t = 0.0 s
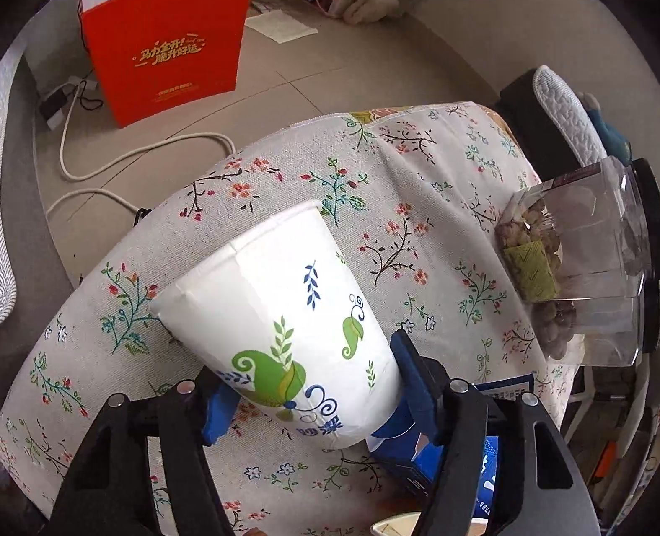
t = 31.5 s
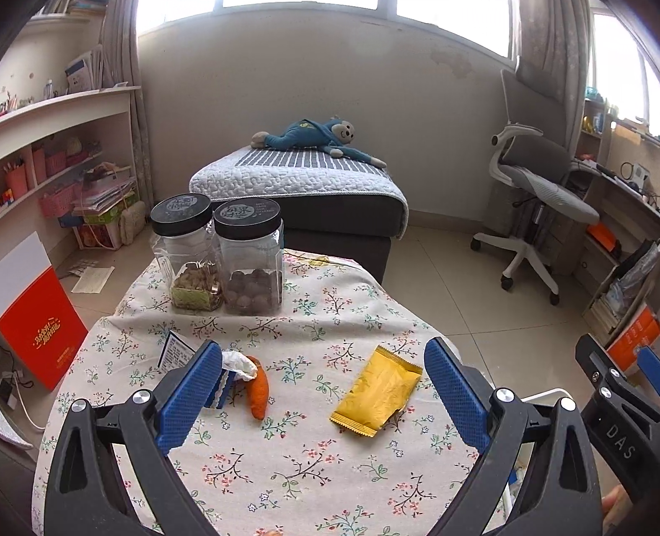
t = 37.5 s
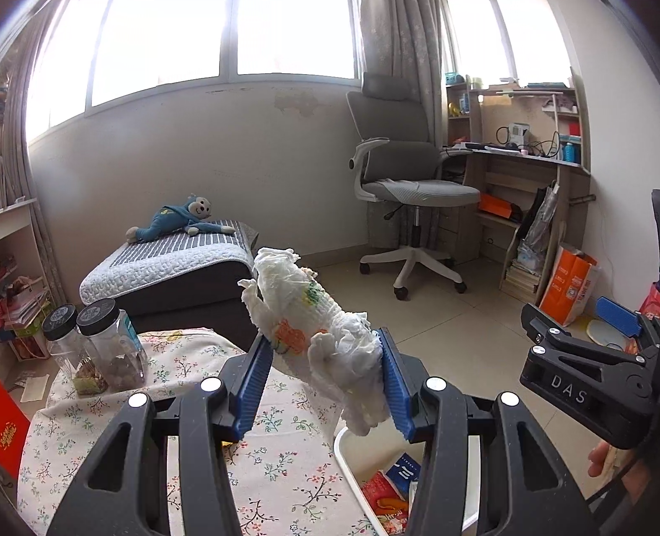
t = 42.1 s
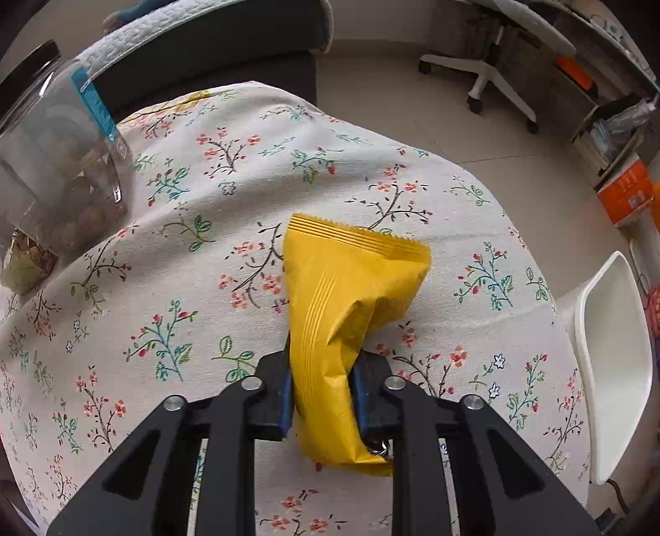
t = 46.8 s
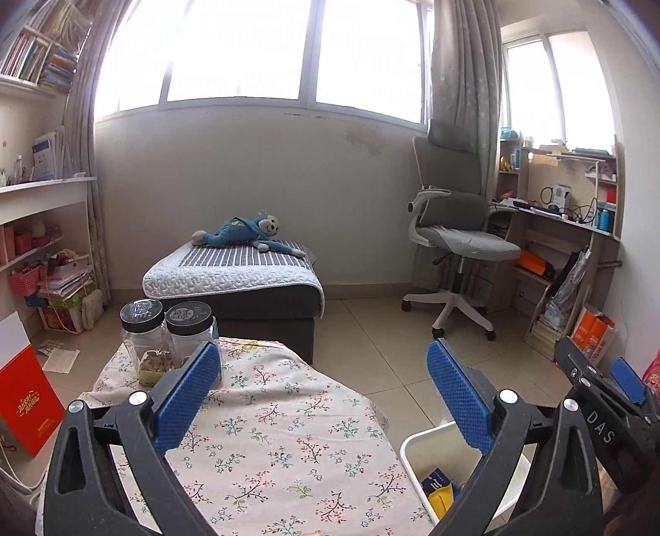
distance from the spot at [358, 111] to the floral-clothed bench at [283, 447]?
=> About 57.4 inches
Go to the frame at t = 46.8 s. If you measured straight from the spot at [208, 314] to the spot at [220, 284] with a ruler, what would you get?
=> About 11.2 inches
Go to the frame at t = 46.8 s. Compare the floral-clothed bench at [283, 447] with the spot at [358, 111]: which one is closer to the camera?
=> The floral-clothed bench at [283, 447]
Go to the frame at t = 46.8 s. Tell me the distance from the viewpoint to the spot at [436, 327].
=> About 45.1 inches
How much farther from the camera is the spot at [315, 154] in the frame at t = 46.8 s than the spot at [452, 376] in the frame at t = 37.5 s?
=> 21.4 inches
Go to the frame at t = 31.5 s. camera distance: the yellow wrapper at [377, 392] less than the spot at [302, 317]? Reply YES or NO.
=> YES
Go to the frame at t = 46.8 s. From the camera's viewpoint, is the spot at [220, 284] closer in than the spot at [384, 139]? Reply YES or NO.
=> YES
